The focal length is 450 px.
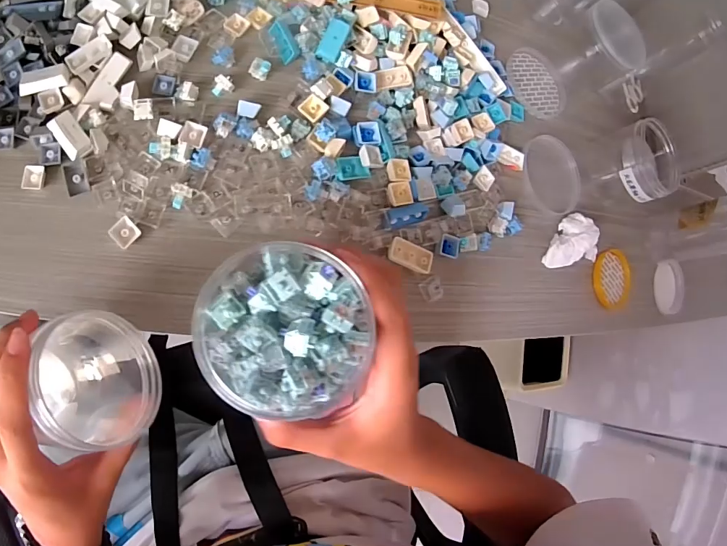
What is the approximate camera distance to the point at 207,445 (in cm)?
43.5

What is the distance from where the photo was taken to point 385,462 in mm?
268

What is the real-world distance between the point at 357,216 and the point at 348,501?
0.994 ft

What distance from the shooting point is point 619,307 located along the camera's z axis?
467mm

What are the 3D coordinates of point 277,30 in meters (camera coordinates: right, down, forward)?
(-0.065, -0.201, 0.327)

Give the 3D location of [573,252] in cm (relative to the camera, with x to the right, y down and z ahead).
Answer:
(21.6, -1.5, 41.8)

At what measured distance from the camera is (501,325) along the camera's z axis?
0.409 metres

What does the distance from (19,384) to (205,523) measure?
298mm

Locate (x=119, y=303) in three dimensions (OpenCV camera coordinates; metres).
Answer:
(-0.166, 0.024, 0.273)

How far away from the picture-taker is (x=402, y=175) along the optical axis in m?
0.350

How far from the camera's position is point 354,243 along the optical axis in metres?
0.343

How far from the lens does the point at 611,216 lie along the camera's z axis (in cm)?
47.6

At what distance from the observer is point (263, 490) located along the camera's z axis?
0.392m

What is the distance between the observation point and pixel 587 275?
1.459 ft

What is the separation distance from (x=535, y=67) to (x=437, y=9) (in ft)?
0.542

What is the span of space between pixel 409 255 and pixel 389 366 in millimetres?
133

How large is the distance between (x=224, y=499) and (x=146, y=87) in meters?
0.384
